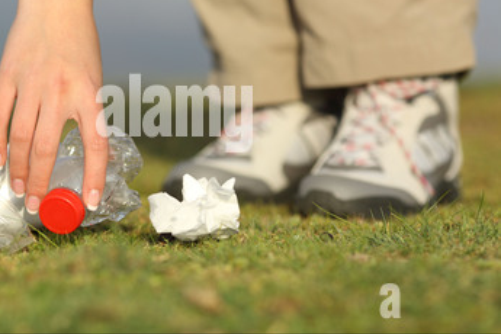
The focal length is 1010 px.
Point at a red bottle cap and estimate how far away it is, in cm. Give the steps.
Position in the image: (61, 211)
Edge pixels: (38, 209), (84, 214)
Apparent span = sqrt((84 - 38)^2 + (214 - 209)^2) = 46 px
Actual span ≈ 3.1 cm
Distance from the camera = focal length * actual span / apparent span = 1010 * 3.1 / 46 = 68.1 cm
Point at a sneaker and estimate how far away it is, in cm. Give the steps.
Position in the image: (265, 154)
Edge pixels: (164, 190), (336, 125)
Apparent span = sqrt((336 - 164)^2 + (190 - 125)^2) = 184 px
Actual span ≈ 16.6 cm
Distance from the camera = focal length * actual span / apparent span = 1010 * 16.6 / 184 = 91.1 cm
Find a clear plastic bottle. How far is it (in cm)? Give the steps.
Position in the image: (71, 183)
Edge pixels: (32, 224), (138, 151)
Apparent span = sqrt((138 - 32)^2 + (224 - 151)^2) = 129 px
Actual span ≈ 9.1 cm
Distance from the camera = focal length * actual span / apparent span = 1010 * 9.1 / 129 = 71.2 cm
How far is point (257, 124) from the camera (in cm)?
94.3
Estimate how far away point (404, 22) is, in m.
0.87
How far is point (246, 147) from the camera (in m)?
0.91
